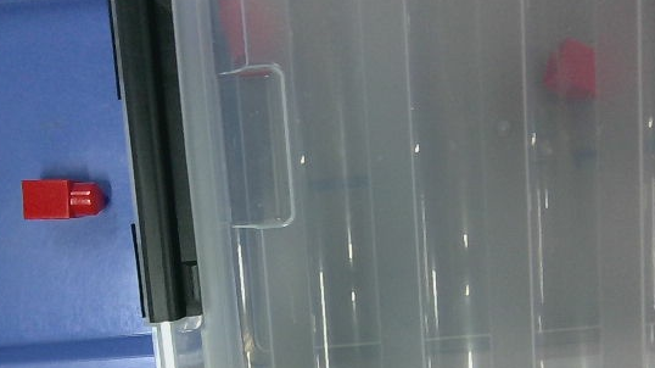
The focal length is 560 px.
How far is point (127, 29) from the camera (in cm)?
29.6
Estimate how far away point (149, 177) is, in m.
0.305
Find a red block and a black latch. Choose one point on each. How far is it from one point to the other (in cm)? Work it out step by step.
Red block: at (48, 199), depth: about 44.8 cm
Black latch: at (143, 23), depth: about 29.6 cm
Difference across the image: about 13.9 cm
Depth difference = 44.8 - 29.6 = 15.2 cm
Total distance = sqrt(difference across the image^2 + depth difference^2) = sqrt(13.9^2 + 15.2^2) = 20.6 cm
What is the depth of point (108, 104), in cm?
46.9
